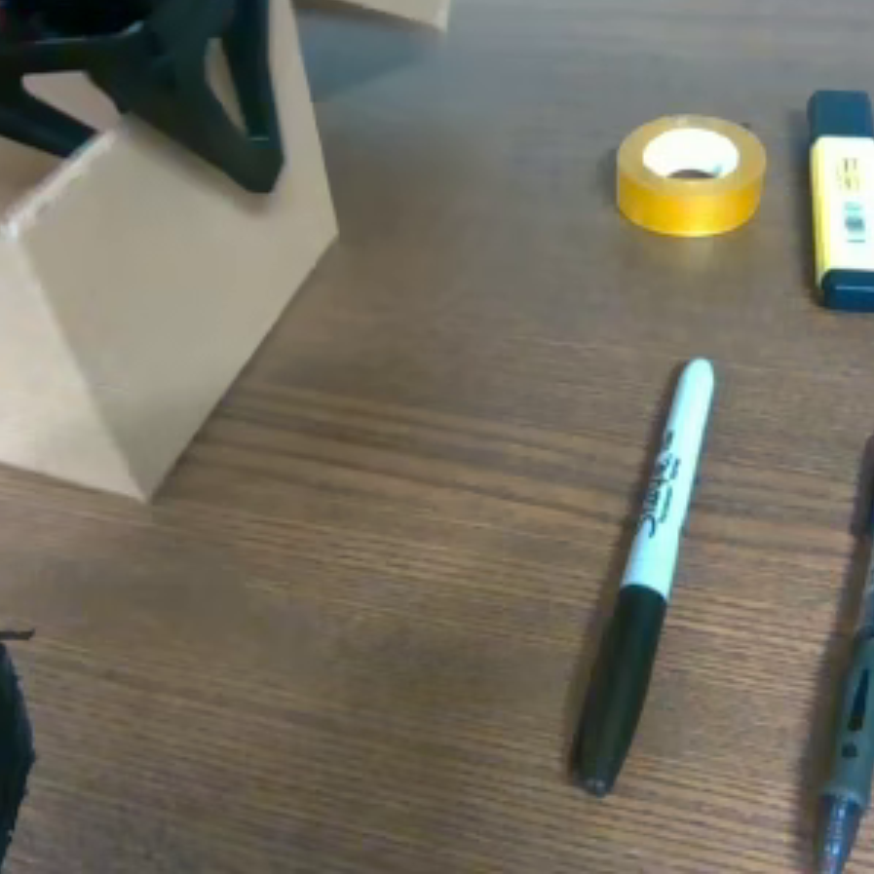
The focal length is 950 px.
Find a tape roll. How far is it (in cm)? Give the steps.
Position in the image: (694, 159)
Edges: (618, 175), (761, 175)
Size in the image = 761 - 618 = 143 px
Physical size ≈ 5.2 cm
Depth = focal length · physical size / size in the image = 950 · 5.2 / 143 = 34.5 cm
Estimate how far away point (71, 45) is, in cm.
19.9
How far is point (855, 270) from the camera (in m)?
0.312
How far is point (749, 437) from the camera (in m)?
0.283
